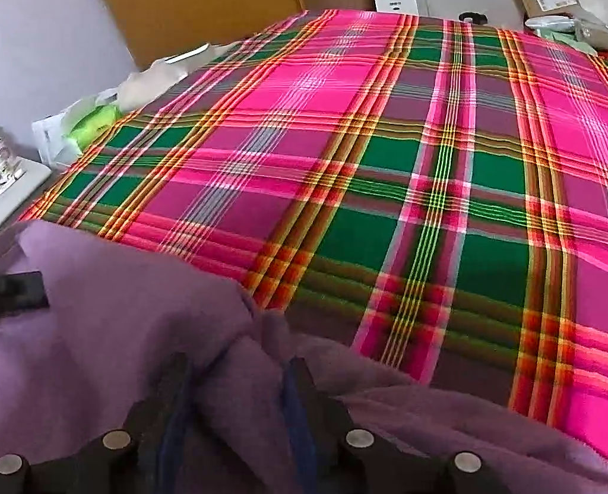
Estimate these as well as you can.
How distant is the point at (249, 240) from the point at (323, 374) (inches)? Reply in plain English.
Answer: A straight line from the point at (323, 374) to the point at (249, 240) would be 4.1 in long.
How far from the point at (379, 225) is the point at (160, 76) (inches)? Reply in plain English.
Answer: As the crow flies, the point at (160, 76) to the point at (379, 225) is 25.8 in.
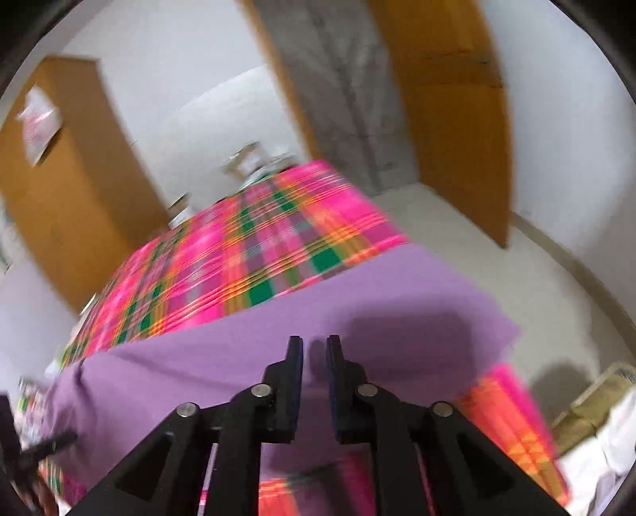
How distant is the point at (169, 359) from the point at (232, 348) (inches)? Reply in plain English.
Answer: A straight line from the point at (232, 348) to the point at (169, 359) would be 2.7 in long.
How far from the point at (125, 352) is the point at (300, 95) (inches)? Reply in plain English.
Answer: As the crow flies, the point at (300, 95) to the point at (125, 352) is 67.5 in.
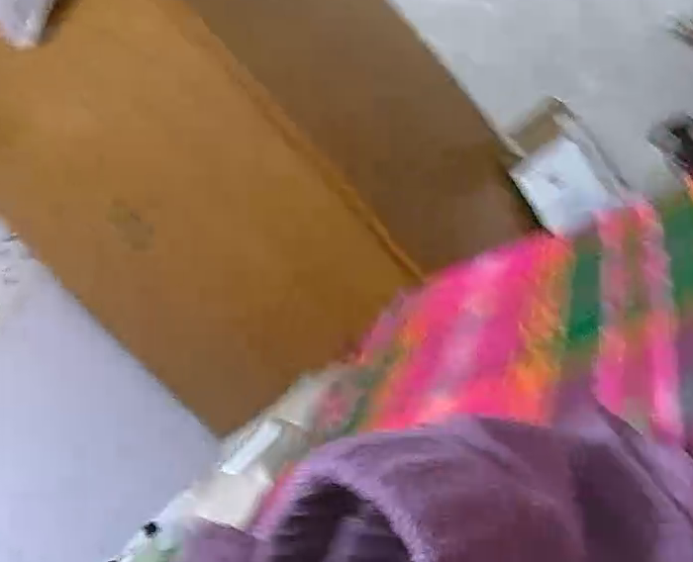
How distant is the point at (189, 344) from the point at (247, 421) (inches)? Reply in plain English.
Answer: A straight line from the point at (247, 421) to the point at (189, 344) would be 9.4 in long.
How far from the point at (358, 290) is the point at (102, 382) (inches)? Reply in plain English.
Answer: As the crow flies, the point at (102, 382) to the point at (358, 290) is 29.8 in.
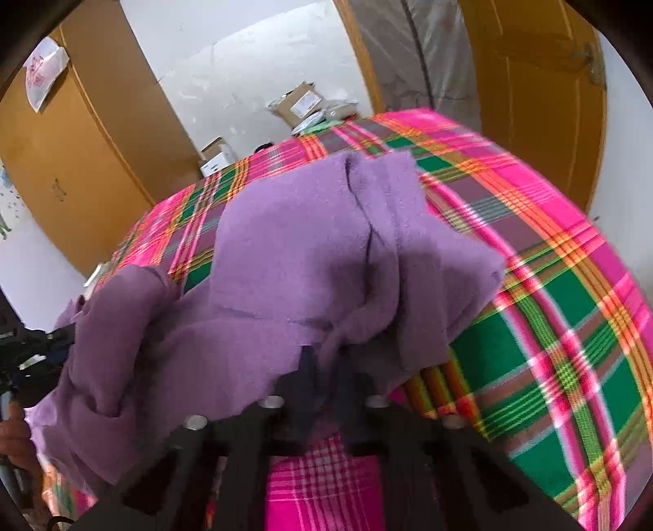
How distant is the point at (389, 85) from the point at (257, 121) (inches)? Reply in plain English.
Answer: A straight line from the point at (257, 121) to the point at (389, 85) would be 32.6 in long.
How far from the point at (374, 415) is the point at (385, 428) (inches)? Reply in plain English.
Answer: As the crow flies, the point at (385, 428) to the point at (374, 415) is 0.3 in.
